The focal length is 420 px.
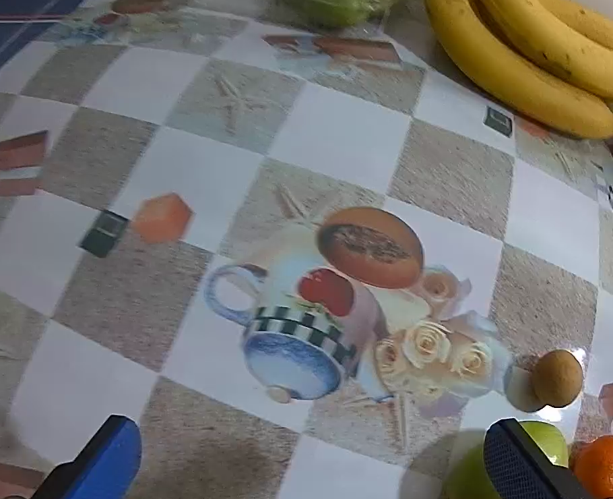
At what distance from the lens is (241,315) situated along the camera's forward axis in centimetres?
18.1

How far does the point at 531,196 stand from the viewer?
216 mm

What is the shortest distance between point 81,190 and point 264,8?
7.91 inches

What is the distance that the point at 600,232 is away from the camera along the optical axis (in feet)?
0.69

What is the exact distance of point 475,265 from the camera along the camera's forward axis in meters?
0.20

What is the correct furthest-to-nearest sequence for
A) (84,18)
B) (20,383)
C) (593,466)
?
(84,18)
(20,383)
(593,466)

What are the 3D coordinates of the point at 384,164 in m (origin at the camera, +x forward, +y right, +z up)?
(0.220, 0.042, 0.047)

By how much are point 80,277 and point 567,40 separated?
32.0 centimetres

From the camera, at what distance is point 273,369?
17.2cm

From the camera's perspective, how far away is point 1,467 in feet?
0.46

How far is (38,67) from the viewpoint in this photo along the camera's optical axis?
249 mm

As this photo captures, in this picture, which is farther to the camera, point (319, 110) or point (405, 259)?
point (319, 110)

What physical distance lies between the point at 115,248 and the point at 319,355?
0.11m

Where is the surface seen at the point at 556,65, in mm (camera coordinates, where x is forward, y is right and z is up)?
(217, 161, 126)

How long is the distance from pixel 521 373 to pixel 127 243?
205mm

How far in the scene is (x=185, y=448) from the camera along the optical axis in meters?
0.15

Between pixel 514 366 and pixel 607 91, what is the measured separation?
7.97 inches

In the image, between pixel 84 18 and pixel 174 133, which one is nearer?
pixel 174 133

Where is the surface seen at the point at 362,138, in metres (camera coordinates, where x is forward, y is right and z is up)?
(0.226, 0.031, 0.063)

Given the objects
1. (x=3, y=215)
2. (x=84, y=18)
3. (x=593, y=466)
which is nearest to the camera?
(x=593, y=466)

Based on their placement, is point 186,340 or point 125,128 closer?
point 186,340

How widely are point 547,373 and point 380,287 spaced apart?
0.293 ft

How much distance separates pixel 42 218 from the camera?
199 mm
